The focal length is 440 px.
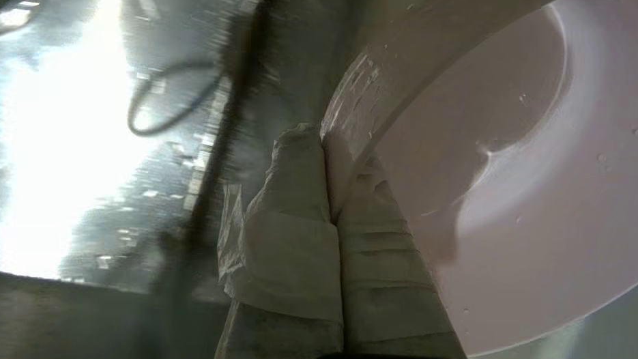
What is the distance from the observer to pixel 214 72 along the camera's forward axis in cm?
41.5

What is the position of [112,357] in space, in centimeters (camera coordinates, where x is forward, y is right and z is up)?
(38.6, -18.7, -16.2)

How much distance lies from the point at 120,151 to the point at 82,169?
3.8 cm

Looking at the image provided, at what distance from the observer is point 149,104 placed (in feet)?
1.31

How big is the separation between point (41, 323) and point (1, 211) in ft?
0.36

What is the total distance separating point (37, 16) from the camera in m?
0.35

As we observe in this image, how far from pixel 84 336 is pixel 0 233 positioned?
121mm

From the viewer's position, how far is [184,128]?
41.8 cm

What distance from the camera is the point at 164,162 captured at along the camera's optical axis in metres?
0.42

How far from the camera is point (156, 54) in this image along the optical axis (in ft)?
1.28

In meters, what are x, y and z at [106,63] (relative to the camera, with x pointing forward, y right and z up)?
(0.378, -0.192, 0.105)

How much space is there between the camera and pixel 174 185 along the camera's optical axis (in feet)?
1.40

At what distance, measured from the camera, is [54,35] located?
1.181 ft

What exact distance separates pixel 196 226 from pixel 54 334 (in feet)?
0.51
